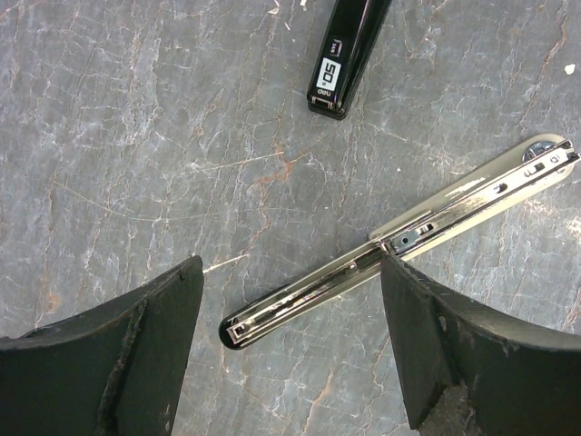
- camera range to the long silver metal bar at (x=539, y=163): 24 centimeters
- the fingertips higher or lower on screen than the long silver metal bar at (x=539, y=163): lower
